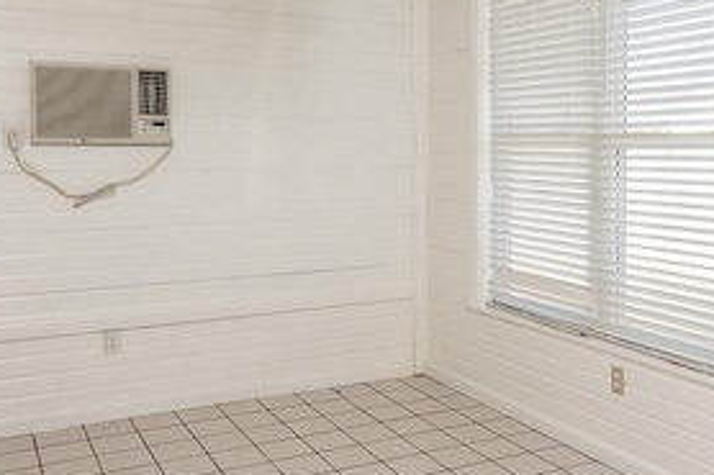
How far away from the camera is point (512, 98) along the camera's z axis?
424 cm

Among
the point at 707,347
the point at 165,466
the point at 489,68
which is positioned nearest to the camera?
the point at 707,347

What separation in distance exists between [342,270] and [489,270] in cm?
87

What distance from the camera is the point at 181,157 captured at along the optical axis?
4.36 m

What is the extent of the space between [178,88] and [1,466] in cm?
195

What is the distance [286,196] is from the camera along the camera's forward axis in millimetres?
4660

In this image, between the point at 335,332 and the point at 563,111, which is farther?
the point at 335,332

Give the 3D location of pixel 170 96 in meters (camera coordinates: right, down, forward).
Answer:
(-0.94, -0.73, 4.30)

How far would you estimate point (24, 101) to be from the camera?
401cm

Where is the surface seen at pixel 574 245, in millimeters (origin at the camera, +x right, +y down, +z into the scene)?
(1025, 34, 3839)

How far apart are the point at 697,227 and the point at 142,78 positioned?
107 inches

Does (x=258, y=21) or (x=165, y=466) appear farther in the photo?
(x=258, y=21)

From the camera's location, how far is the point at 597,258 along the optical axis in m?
3.69

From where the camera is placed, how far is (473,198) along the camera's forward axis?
4.52 metres

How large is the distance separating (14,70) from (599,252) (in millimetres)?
2838

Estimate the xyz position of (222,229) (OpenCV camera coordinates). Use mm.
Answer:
(-710, -46, 4510)

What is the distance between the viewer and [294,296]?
15.4ft

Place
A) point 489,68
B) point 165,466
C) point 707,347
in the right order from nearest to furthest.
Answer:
point 707,347 → point 165,466 → point 489,68

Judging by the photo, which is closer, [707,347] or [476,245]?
[707,347]

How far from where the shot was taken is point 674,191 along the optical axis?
324 cm

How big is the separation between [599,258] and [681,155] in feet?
2.18

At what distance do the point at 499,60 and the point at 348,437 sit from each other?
6.81 ft

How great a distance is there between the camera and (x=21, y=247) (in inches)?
160
